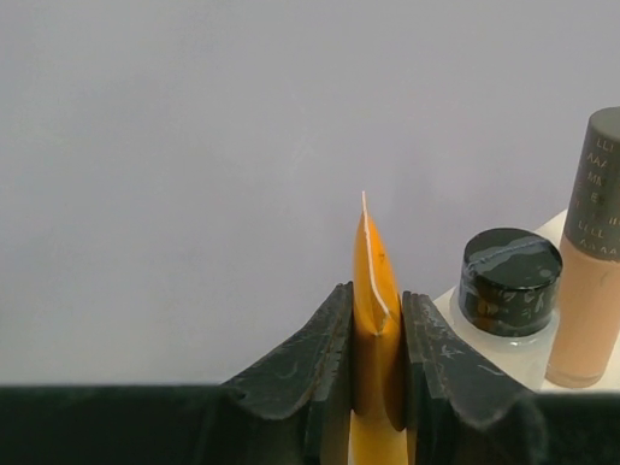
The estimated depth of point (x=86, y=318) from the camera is 46.4 cm.
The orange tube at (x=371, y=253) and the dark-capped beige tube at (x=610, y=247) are 10.1 cm apart.
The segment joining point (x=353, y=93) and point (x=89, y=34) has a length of 16.5 cm.
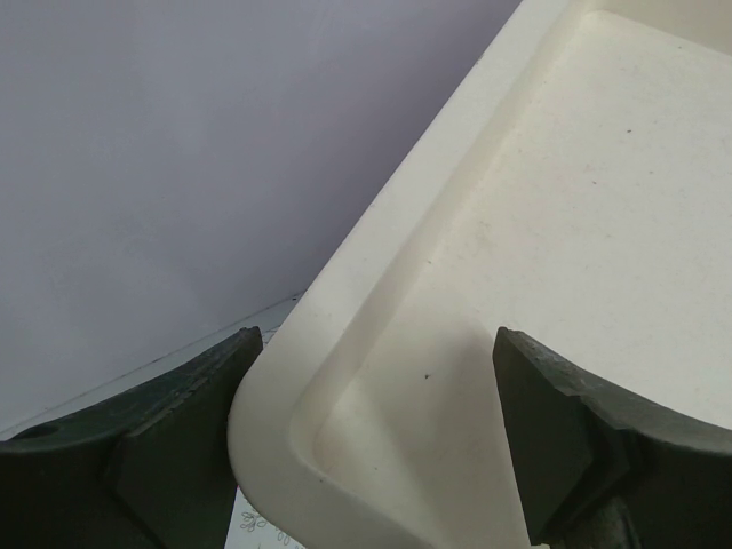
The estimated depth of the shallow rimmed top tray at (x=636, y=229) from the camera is 17.4 cm.
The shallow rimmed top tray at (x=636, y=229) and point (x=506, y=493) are 10.5 cm apart.
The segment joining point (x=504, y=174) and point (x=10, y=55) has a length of 18.3 cm.
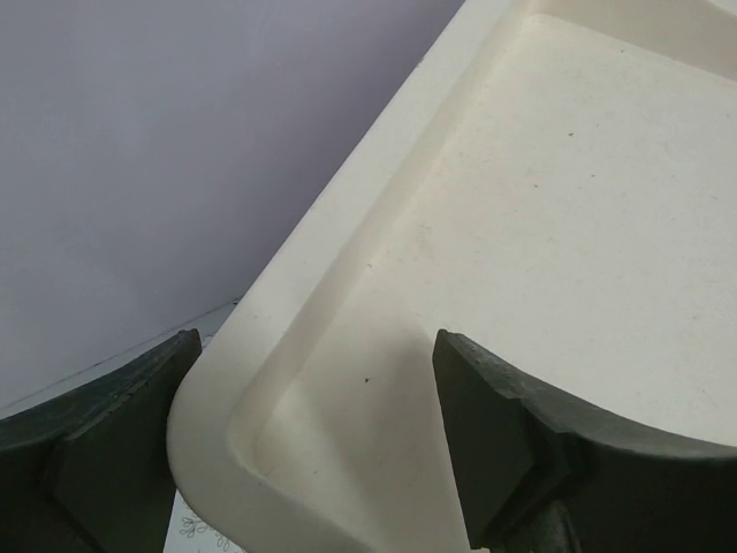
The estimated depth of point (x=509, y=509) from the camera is 9.2 cm.
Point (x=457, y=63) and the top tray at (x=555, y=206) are 6.3 cm apart.
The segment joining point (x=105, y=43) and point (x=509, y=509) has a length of 21.3 cm.
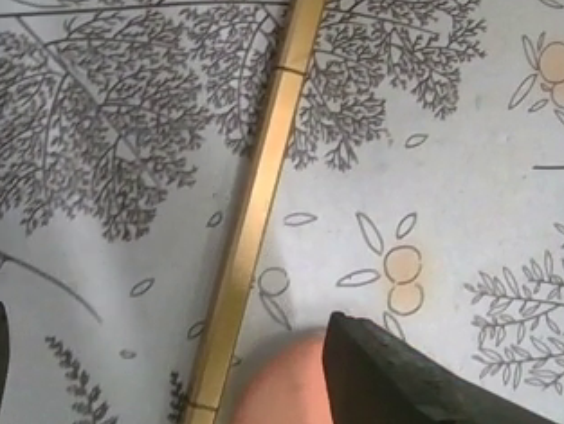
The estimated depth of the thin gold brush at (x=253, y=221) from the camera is 16.6 cm.
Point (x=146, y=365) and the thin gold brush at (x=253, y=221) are 3.9 cm apart.
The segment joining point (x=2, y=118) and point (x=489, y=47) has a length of 11.2 cm.
